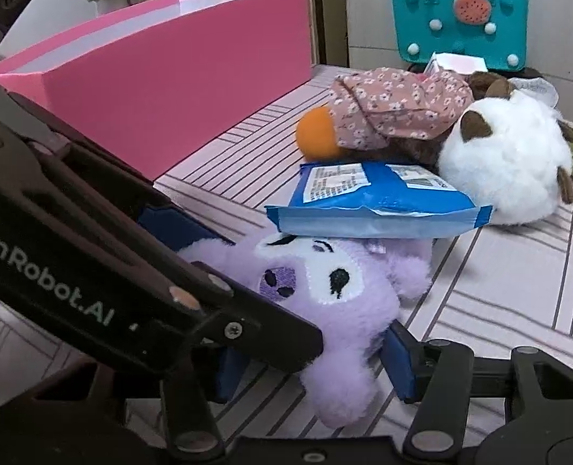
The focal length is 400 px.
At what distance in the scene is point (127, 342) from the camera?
2.86 inches

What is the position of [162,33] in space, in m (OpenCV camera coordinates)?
(-0.087, -0.137, 0.243)

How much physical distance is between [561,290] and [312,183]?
5.87 inches

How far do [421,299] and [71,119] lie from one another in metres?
0.226

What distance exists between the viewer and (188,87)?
0.283 metres

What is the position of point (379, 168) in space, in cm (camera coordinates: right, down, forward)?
(4.8, -3.3, 20.3)

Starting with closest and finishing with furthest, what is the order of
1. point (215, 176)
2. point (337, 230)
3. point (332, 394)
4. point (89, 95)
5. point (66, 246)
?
point (66, 246) → point (332, 394) → point (337, 230) → point (89, 95) → point (215, 176)

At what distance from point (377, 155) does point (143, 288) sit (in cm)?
21.6

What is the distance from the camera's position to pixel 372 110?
0.232m

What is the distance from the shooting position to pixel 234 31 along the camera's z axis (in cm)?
30.0

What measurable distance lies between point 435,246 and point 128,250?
0.602 feet

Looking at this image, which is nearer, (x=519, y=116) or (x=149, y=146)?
(x=519, y=116)

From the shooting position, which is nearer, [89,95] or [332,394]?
[332,394]

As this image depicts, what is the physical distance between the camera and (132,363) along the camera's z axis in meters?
0.074

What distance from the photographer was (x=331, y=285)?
0.443ft

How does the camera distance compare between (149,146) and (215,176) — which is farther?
(215,176)

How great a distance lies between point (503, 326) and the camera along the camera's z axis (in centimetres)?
17.3

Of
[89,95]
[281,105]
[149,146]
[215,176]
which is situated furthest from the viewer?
[281,105]

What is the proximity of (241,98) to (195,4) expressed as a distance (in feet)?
0.741

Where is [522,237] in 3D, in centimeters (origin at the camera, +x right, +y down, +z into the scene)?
(14.5, 0.3, 21.6)

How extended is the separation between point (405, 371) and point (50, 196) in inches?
3.96

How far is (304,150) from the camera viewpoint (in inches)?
10.91

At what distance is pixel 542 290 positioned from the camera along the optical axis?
18.4cm
